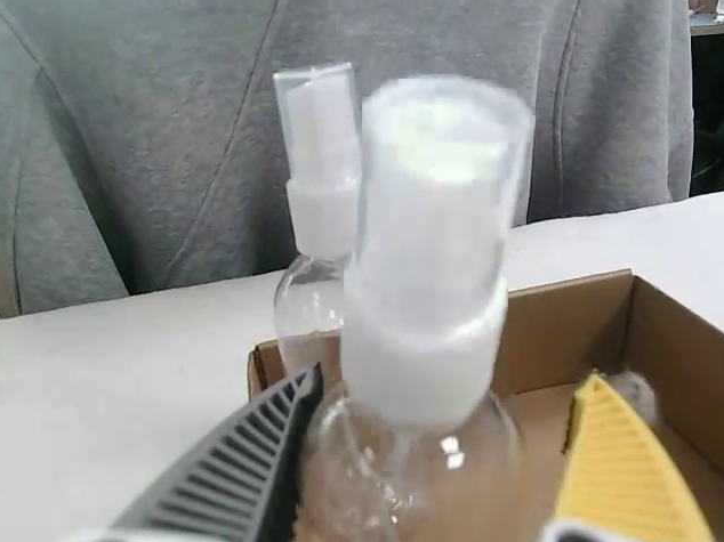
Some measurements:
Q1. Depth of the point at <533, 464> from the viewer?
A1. About 22.5 cm.

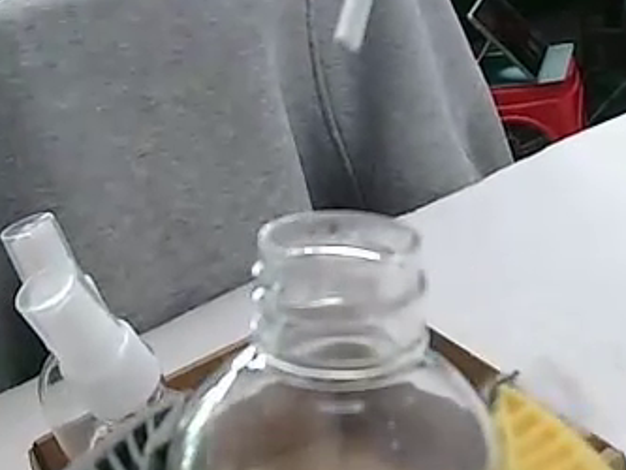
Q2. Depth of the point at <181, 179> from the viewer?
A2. About 49.8 cm.

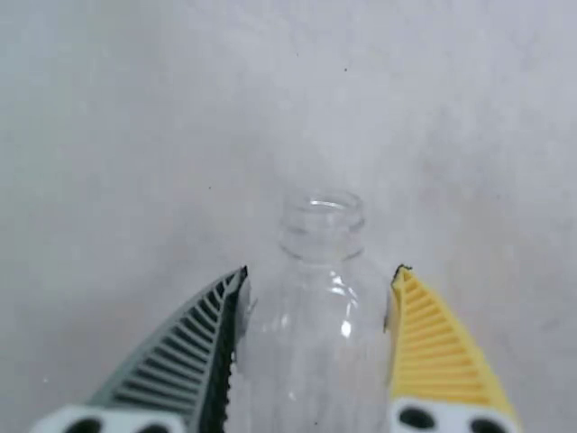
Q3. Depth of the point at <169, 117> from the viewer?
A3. About 16.7 cm.

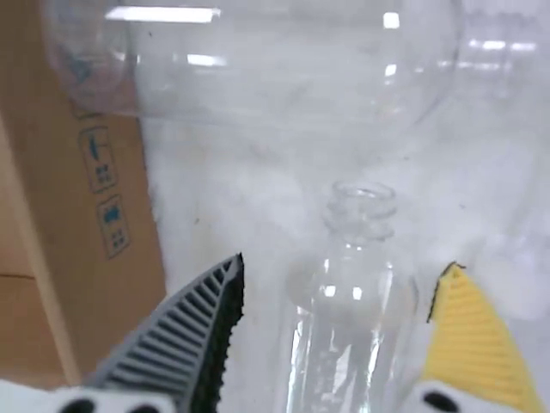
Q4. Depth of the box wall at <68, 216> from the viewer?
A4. About 11.1 cm.

